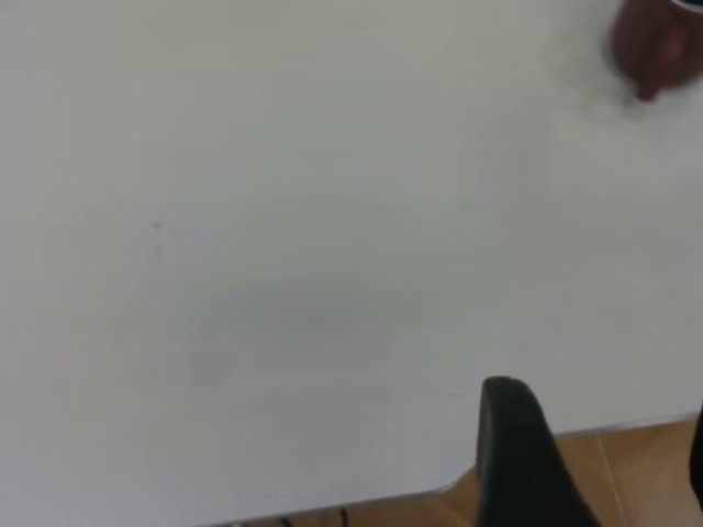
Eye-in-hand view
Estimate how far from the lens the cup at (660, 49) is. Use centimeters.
Around 54.1 cm.

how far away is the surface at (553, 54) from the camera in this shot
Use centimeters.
Around 59.9 cm.

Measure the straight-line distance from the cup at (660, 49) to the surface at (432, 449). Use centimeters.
Around 36.3 cm.

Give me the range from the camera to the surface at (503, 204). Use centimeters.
Around 53.5 cm.

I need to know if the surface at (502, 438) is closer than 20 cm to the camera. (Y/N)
Y.

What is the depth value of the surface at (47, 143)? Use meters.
Around 0.565 m.

